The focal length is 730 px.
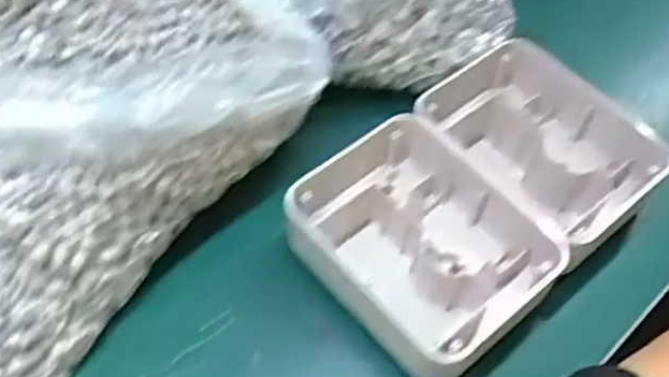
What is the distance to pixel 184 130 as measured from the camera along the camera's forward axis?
0.355 meters

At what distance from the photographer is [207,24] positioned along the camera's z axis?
0.405m

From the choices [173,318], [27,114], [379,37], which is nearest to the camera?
[27,114]

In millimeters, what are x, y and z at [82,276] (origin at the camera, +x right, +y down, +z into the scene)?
(-121, 42, 350)

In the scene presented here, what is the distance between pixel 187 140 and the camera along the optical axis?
35.9 cm

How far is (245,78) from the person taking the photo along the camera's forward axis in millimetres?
380

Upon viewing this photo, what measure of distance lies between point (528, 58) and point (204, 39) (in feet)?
0.670

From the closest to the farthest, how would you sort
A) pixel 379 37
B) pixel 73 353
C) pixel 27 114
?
pixel 27 114 → pixel 73 353 → pixel 379 37

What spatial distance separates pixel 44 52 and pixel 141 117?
10.1 centimetres

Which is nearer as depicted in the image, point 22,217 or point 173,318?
point 22,217

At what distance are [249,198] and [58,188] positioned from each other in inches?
4.53

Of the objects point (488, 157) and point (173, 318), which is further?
point (488, 157)

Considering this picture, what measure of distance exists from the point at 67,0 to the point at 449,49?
0.772 ft

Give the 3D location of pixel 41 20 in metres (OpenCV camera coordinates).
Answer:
(-0.172, -0.098, 0.429)

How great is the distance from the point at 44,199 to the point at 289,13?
0.526 feet

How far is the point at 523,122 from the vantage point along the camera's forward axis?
0.463 metres

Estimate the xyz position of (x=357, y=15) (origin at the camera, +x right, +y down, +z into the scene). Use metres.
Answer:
(0.013, -0.101, 0.431)

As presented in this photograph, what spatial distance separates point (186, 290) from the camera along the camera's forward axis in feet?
1.344

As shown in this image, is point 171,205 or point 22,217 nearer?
point 22,217

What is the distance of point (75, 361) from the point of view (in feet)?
1.197

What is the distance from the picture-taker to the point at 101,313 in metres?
0.367

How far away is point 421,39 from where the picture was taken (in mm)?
459

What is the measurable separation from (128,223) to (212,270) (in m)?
0.071
